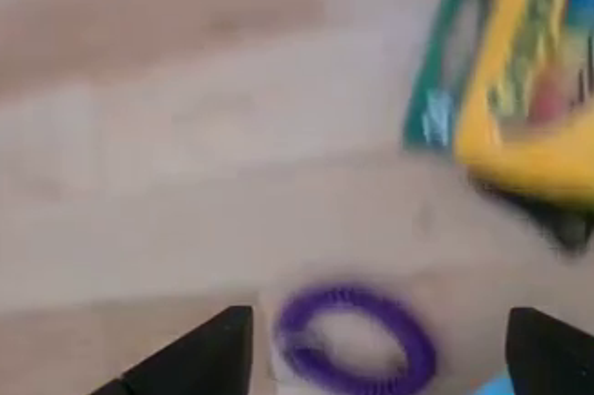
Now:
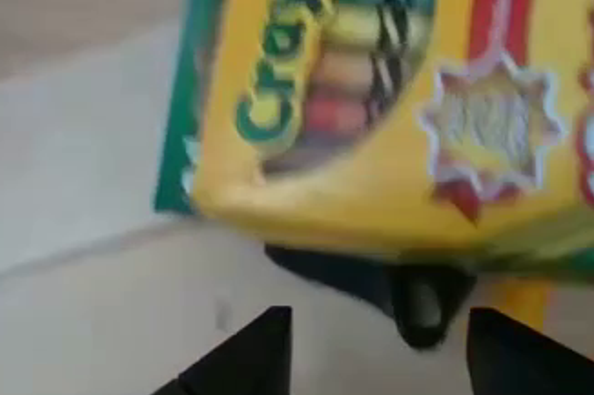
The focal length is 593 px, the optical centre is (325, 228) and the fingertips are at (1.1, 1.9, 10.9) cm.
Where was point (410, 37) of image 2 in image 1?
out of view
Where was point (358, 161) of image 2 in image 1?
[561, 139]
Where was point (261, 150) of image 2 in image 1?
[501, 123]
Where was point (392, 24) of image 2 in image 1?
out of view
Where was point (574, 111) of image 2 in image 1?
out of view
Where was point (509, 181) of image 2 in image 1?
out of view
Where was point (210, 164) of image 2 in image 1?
[468, 128]
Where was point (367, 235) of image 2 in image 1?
[559, 188]
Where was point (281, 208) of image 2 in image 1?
[510, 164]
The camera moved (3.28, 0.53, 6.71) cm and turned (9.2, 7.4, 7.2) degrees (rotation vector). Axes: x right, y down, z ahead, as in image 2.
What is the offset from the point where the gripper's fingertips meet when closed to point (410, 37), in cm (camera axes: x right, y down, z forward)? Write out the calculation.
Same point in image 1: out of view, so can't triangulate
Estimated depth ≈ 9.4 cm
Right of the camera = (x - centre x) × depth / focal length = (410 - 325) × 9.4 / 593 = 1.3 cm
Down from the camera = (y - centre y) × depth / focal length = (37 - 228) × 9.4 / 593 = -3.0 cm
From the fingertips = (right, down, depth) - fingertips = (1.3, -3.0, 9.4) - (1.1, 1.9, 10.9) = (0.2, -4.9, -1.5) cm
Between the fingers? no
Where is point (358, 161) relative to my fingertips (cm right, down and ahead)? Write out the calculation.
Same point in image 1: (561, 139)
Lens distortion: small
Without the rotation = (561, 139) rotated by (-9.2, -7.4, -7.2) degrees = (467, 214)
Parallax in x = 467 - 358 = 109 px
Pixels from centre = 467 - 325 = 142 px
Depth = (focal length × move right - pixels from centre × move ahead) / parallax = (593 × 3.28 - 142 × 6.71) / 109 = (1945.04 - 952.82) / 109 = 992.22 / 109 = 9.1 cm
Right of the camera = (x - centre x) × depth / focal length = (358 - 325) × 9.1 / 593 = 0.5 cm
Down from the camera = (y - centre y) × depth / focal length = (161 - 228) × 9.1 / 593 = -1.0 cm
From the fingertips = (right, down, depth) - fingertips = (0.5, -1.0, 9.1) - (1.1, 1.9, 10.9) = (-0.6, -2.9, -1.8) cm
Between the fingers? no
